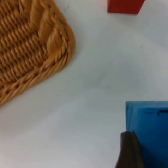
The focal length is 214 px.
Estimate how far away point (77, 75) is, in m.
0.311
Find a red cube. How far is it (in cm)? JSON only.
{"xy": [125, 5], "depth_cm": 31.5}
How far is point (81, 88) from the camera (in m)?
0.307
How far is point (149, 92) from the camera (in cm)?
31.6
